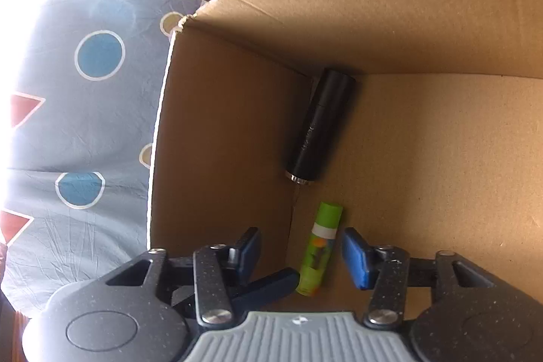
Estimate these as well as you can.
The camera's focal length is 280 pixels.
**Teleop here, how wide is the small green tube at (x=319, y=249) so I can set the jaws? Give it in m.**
0.017 metres.

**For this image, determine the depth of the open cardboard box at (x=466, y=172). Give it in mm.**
138 millimetres.

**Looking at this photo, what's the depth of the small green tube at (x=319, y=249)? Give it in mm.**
186 millimetres.

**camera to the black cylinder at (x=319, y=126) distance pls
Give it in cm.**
18.5 centimetres.

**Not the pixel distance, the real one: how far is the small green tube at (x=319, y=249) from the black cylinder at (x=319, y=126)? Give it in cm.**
8.3 centimetres.

